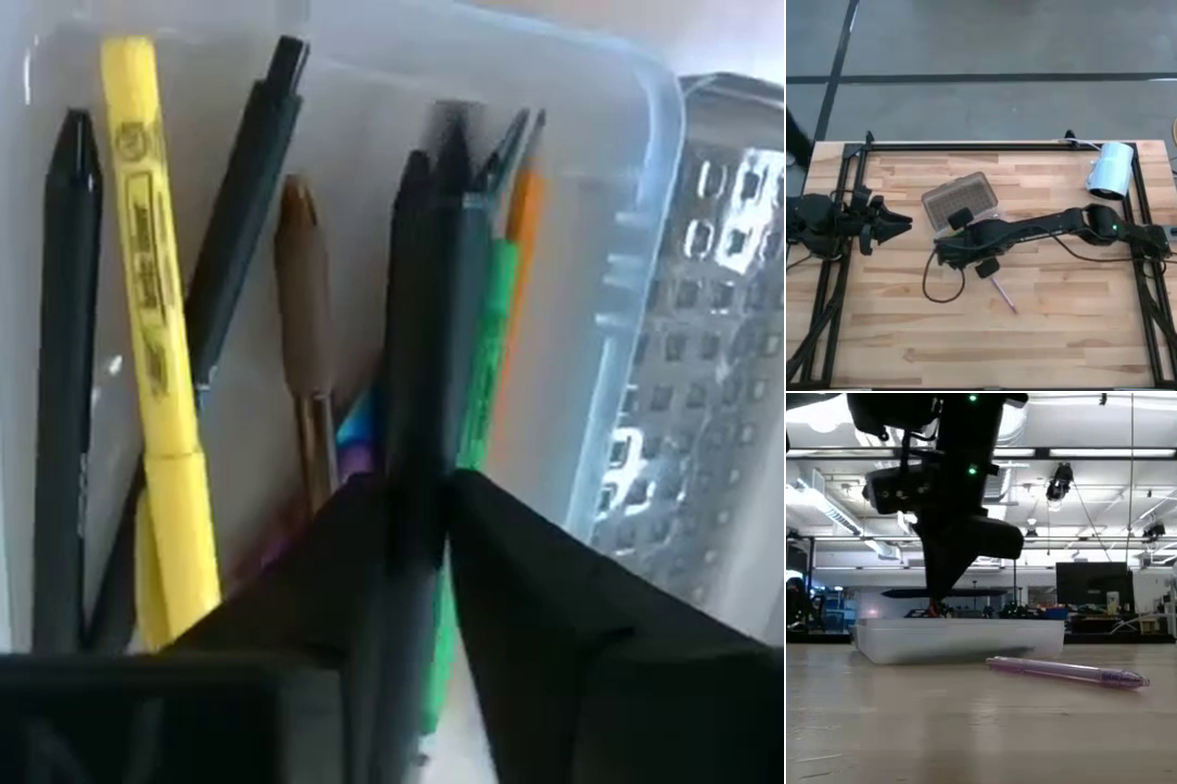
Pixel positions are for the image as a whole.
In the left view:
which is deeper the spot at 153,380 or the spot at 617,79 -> the spot at 617,79
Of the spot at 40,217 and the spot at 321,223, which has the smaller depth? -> the spot at 40,217
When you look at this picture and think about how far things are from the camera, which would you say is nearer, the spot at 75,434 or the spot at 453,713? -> the spot at 75,434
